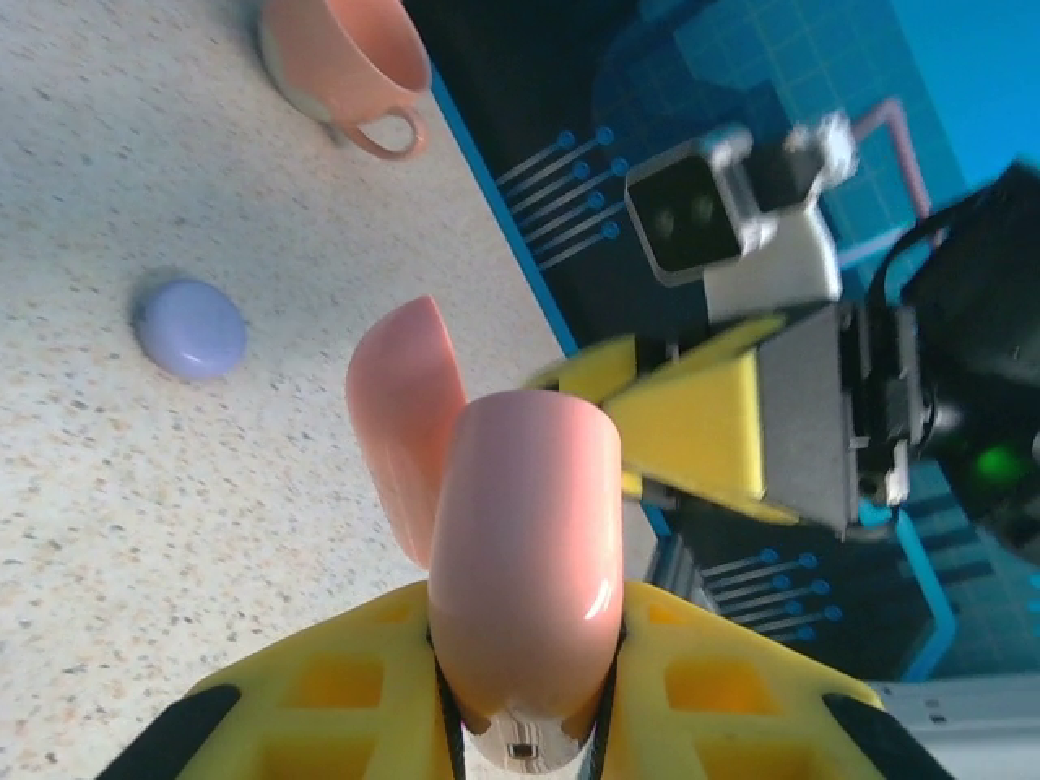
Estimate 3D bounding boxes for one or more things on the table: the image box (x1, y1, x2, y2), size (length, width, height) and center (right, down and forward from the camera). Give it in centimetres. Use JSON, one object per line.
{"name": "purple round lid", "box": [136, 280, 247, 380], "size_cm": [4.5, 4.1, 1.9], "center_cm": [-15.5, -2.5, 29.2]}

